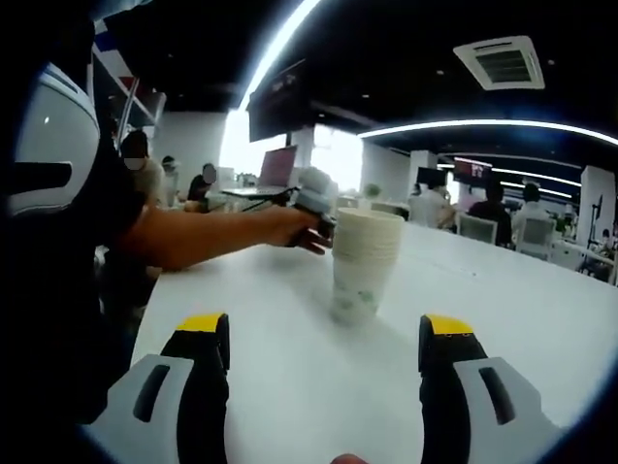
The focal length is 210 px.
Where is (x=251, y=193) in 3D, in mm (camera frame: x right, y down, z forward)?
(-258, -170, 891)

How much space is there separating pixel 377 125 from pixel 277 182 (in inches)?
194.80

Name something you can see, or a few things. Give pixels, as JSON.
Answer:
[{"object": "white table", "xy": [523, 310]}]

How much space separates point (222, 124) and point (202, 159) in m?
0.95

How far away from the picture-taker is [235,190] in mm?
1006

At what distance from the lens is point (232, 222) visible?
1.028 feet

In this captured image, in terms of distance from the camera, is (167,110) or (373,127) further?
(373,127)

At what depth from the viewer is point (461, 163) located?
228.7cm

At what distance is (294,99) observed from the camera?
81.0 centimetres

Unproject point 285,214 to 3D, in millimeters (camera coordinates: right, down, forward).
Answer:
(-39, -30, 341)

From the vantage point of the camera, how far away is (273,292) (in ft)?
0.94

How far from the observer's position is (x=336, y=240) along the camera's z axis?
20.9 centimetres

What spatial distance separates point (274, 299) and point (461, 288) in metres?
0.34

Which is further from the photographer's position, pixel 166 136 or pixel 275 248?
pixel 166 136

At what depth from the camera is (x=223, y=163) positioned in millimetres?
4251

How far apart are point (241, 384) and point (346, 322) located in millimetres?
142

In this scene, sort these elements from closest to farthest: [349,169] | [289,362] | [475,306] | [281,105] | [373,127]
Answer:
[289,362], [475,306], [281,105], [373,127], [349,169]

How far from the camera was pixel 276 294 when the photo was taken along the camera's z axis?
284 mm
